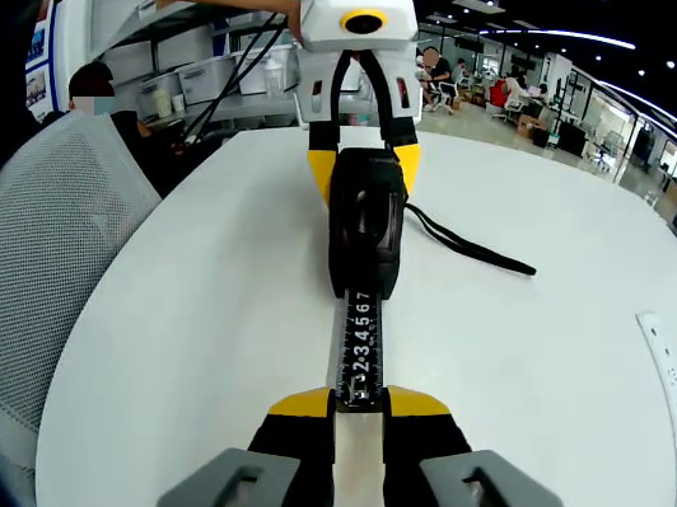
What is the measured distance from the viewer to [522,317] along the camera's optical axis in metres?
0.165

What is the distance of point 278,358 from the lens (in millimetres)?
150

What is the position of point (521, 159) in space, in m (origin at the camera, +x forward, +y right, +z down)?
(0.422, 0.358, -0.193)

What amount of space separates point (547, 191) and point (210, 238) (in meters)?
0.471

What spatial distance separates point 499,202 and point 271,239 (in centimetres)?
26.7

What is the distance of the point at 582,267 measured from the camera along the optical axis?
20.0 cm

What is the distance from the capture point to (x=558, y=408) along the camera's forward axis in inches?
4.23

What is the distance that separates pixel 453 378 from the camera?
5.39 inches

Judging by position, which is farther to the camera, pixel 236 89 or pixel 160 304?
pixel 236 89

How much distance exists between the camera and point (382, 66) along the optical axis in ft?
0.518

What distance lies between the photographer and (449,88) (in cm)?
341.4

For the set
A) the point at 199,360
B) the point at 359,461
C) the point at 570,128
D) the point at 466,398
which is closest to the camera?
the point at 359,461

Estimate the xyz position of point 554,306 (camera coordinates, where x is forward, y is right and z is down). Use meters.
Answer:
(0.168, 0.179, 0.044)

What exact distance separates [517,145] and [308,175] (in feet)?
12.432

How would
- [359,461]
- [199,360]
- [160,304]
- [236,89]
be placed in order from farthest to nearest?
[236,89] > [160,304] > [199,360] > [359,461]

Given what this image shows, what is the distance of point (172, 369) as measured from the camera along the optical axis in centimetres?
14.0

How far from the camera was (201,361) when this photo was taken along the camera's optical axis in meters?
0.146

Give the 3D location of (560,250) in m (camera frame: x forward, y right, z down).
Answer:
(0.220, 0.241, -0.005)

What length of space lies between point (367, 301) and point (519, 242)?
0.186m

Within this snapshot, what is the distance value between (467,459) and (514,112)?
536.0 centimetres

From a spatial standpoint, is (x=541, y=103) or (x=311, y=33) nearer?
(x=311, y=33)

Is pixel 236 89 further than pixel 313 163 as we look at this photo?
Yes

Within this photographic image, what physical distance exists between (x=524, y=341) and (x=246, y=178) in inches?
13.69
